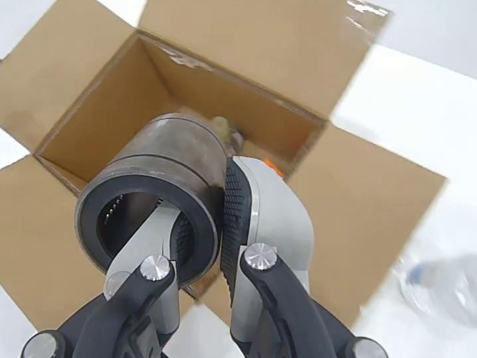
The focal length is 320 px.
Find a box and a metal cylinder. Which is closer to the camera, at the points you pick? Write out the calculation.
Box: pixel (255, 47), depth ~ 37.0 cm
Metal cylinder: pixel (175, 162), depth ~ 11.4 cm
Compare the depths: 11.4 < 37.0
Closer: metal cylinder
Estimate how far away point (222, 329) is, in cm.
44.9
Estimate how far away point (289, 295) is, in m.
0.08
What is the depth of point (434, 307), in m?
0.39
